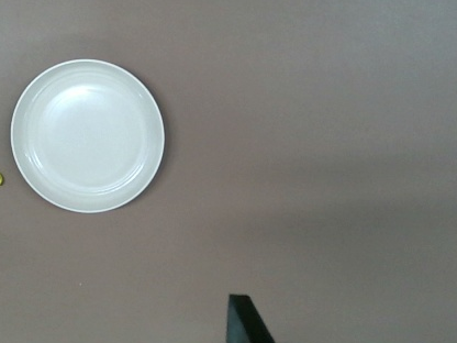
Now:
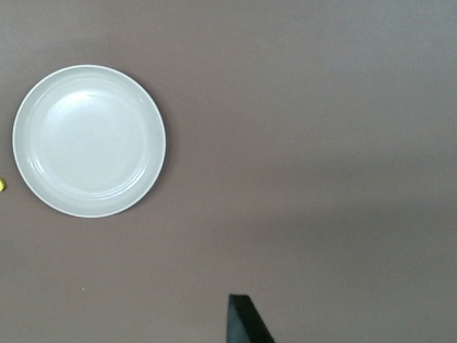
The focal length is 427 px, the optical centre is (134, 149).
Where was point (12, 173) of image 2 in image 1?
[10, 167]
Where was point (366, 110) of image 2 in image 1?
[365, 107]
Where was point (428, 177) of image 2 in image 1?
[427, 175]
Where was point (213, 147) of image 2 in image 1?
[212, 144]
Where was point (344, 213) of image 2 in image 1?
[342, 211]
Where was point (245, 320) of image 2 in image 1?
on the gripper
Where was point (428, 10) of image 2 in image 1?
[430, 7]
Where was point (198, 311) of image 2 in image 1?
[195, 307]
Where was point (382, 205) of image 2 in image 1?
[380, 202]
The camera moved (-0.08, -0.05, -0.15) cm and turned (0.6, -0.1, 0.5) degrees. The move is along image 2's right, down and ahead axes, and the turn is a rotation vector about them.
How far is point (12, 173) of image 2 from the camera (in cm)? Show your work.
Same point in image 1: (10, 167)
Lens distortion: small
Without the rotation = (10, 167) rotated by (-0.6, 0.1, -0.5) degrees = (11, 173)
Shift in x = 11 - 12 = -1 px, too small to triangulate
Estimated depth: about 58.6 cm
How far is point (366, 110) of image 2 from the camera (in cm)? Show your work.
Same point in image 1: (365, 107)
Lens distortion: small
Without the rotation = (365, 107) rotated by (-0.6, 0.1, -0.5) degrees = (365, 109)
Shift in x = 365 - 366 = -1 px, too small to triangulate
Estimated depth: about 54.6 cm
